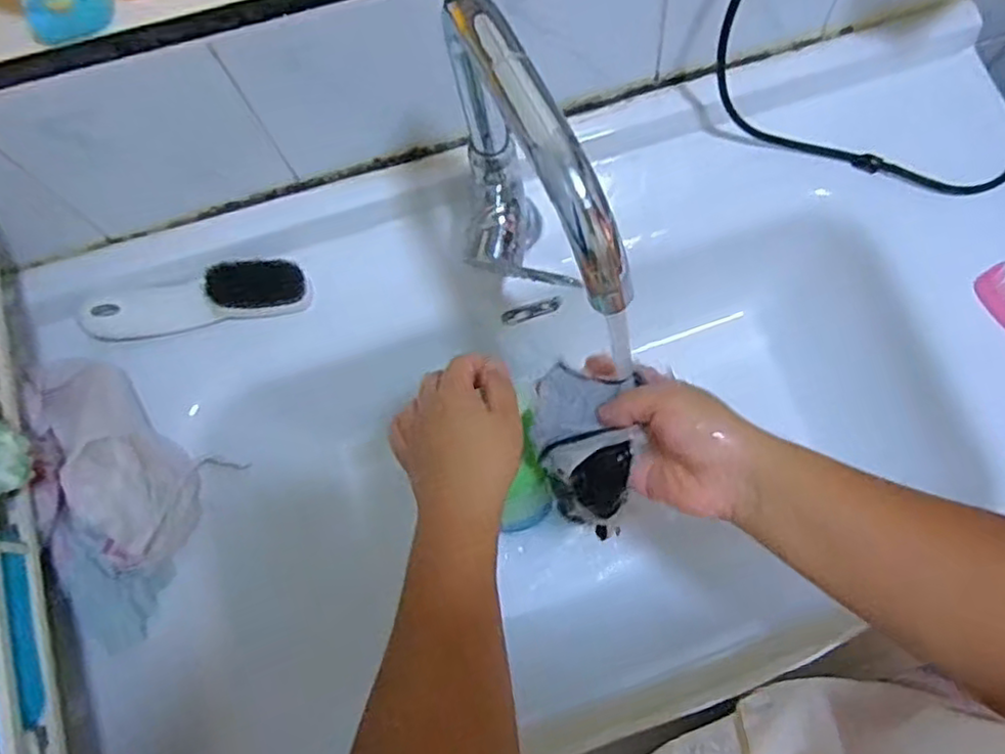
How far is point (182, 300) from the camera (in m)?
0.51
